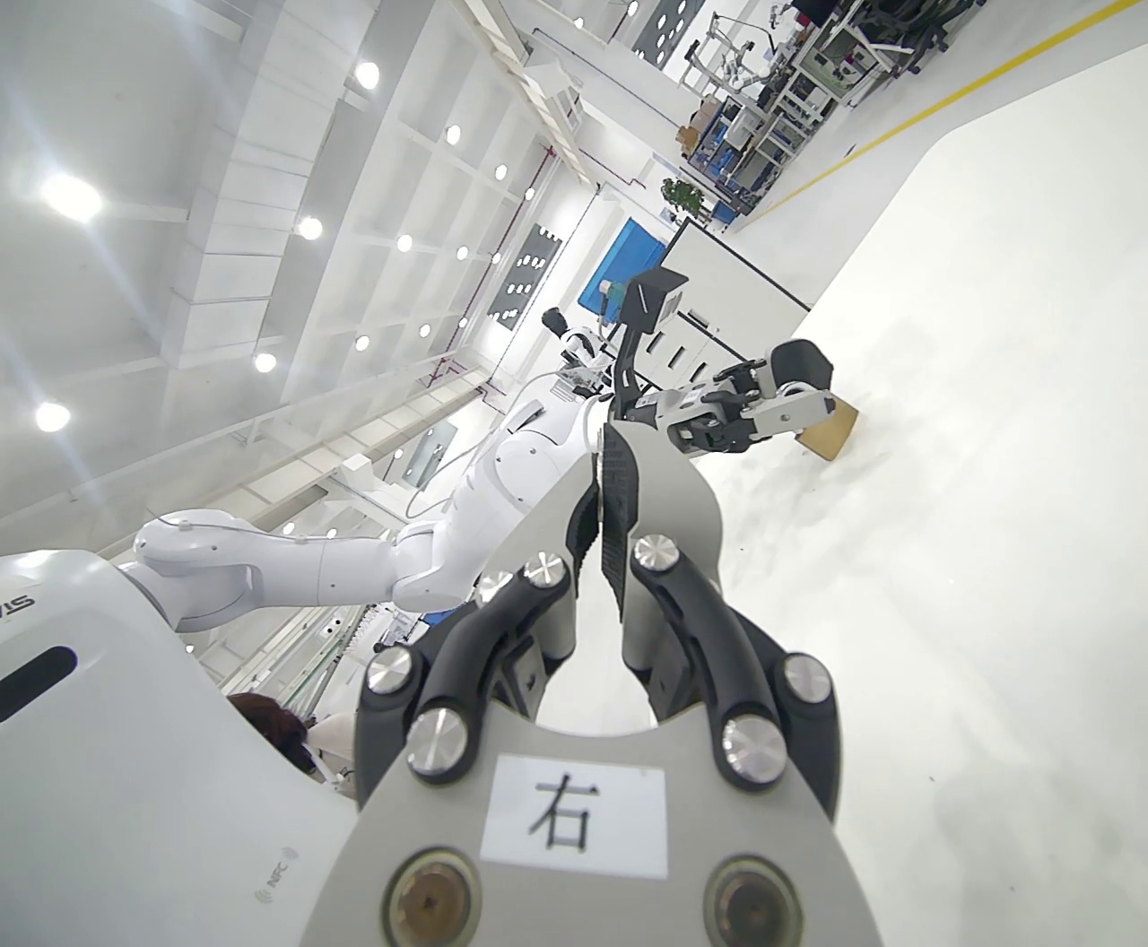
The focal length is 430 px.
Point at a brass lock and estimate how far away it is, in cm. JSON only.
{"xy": [832, 433], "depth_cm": 32.1}
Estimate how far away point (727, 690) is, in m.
0.067
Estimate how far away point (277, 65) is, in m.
2.808
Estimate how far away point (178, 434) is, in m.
4.175
